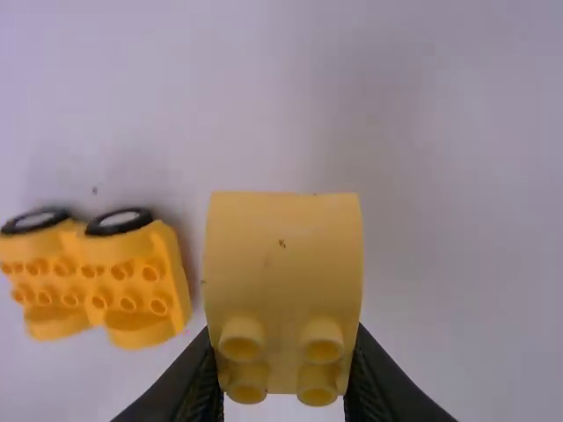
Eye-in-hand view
<question>Give me the range from the camera to pixel (x=271, y=88). (Unit: inches) No need to be exact. Number only.</question>
<answer>5</answer>
<question>Depth estimate for pixel (x=144, y=408), please. (Unit: inches) No need to be exact. Number only.</question>
<answer>2</answer>
<question>Which one is more distant from the lens: pixel (x=228, y=288) or pixel (x=524, y=171)?</question>
<answer>pixel (x=524, y=171)</answer>
<question>How far does pixel (x=28, y=376) lie from the point of view of this shot in inches? No need to be exact. Number only.</question>
<answer>9</answer>
